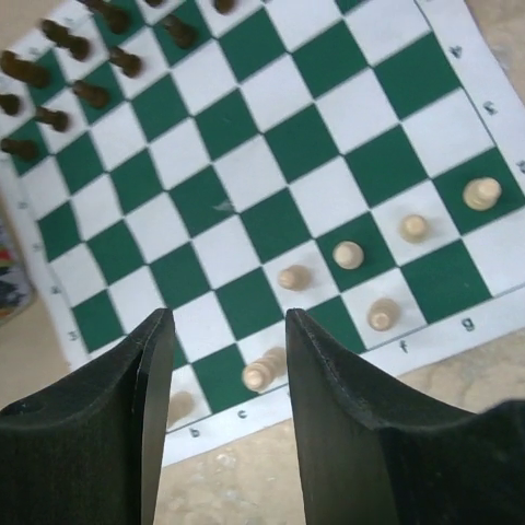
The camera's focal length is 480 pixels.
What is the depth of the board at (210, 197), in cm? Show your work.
Physical size: about 33.8 cm
Endpoints: (28, 270), (507, 80)
Apparent size = sqrt((507 - 28)^2 + (270 - 80)^2) = 515 px
Depth = focal length * physical size / apparent size = 480 * 33.8 / 515 = 31.5 cm
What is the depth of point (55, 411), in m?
0.07
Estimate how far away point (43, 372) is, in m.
0.36
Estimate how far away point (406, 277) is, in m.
0.27
